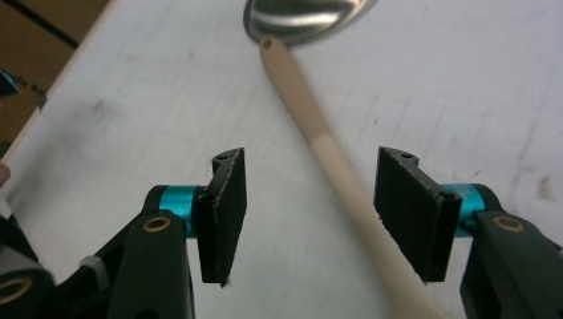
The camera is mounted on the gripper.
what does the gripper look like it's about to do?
it looks like it's lining up to grab the long wooden utensil lying between its open jaws.
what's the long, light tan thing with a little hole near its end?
it looks like the handle of a wooden kitchen utensil, though the other end is out of view.
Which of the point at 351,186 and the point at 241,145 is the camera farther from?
point at 241,145
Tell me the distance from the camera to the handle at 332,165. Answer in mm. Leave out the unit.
175
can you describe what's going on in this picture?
an open black gripper with teal bits is hovering over a scuffed white surface. a long pale wooden utensil lies between its jaws, and a shiny metal piece sits near the top edge. there's a brownish area off in the upper left corner.
